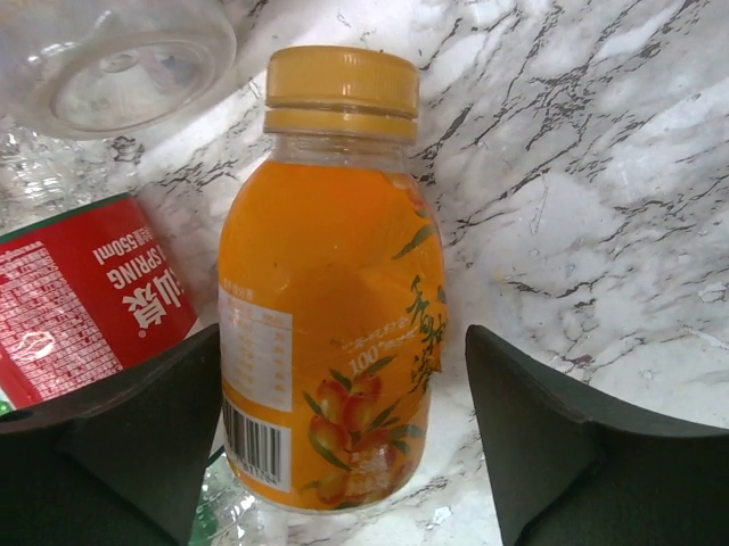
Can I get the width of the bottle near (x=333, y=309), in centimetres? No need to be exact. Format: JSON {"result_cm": 6}
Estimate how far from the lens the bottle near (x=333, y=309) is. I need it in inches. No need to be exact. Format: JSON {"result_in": 4}
